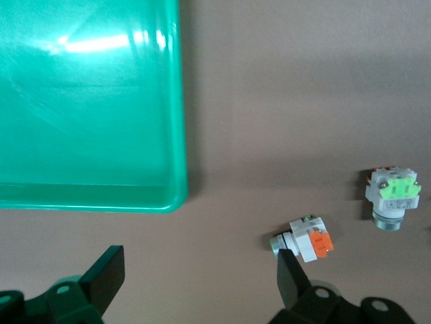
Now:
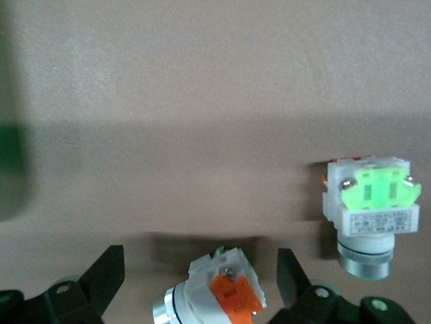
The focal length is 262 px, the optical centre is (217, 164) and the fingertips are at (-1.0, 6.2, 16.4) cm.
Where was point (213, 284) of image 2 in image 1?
[310, 235]
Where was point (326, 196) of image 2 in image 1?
[369, 188]
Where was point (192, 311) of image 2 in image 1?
[296, 247]
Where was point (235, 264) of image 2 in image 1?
[322, 227]
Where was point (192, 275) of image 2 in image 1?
[295, 229]
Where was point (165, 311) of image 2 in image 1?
[279, 245]
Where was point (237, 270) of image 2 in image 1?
[323, 229]
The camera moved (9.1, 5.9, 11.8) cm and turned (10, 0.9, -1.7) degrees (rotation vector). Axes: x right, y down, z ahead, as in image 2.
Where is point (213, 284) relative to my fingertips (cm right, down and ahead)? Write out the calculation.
Same point in image 1: (310, 235)
Lens distortion: small
Corrected for the turn = (310, 235) rotated by (-10, -0.9, 1.7) degrees = (308, 289)
Shift in x = 308 - 213 = 95 px
Pixels from centre = 308 - 217 = 91 px
Depth = (focal length * move right - pixels from centre * move ahead) / shift = (262 * 9.1 - 91 * 11.8) / 95 = (2384.2 - 1073.8) / 95 = 1310.4 / 95 = 13.8 cm
Right of the camera = (x - centre x) * depth / focal length = (213 - 217) * 13.8 / 262 = -0.2 cm
Down from the camera = (y - centre y) * depth / focal length = (284 - 164) * 13.8 / 262 = 6.3 cm
From the fingertips = (right, down, depth) - fingertips = (-0.2, 6.3, 13.8) - (-1.0, 6.2, 16.4) = (0.8, 0.1, -2.6) cm
Would the fingertips close on that exact spot? maybe
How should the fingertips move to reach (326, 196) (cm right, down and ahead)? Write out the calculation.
Same point in image 1: (369, 188)
Lens distortion: small
Corrected for the turn = (369, 188) rotated by (-10, -0.9, 1.7) degrees = (367, 240)
Shift in y = 240 - 196 = 44 px
Pixels from centre = 240 - 164 = 76 px
Depth = (focal length * move down - pixels from centre * move ahead) / shift = (262 * 5.9 - 76 * 11.8) / 44 = (1545.8 - 896.8) / 44 = 649 / 44 = 14.8 cm
Right of the camera = (x - centre x) * depth / focal length = (326 - 217) * 14.8 / 262 = 6.2 cm
Down from the camera = (y - centre y) * depth / focal length = (196 - 164) * 14.8 / 262 = 1.8 cm
From the fingertips = (right, down, depth) - fingertips = (6.2, 1.8, 14.8) - (-1.0, 6.2, 16.4) = (7.2, -4.4, -1.6) cm
Would the fingertips close on that exact spot? no
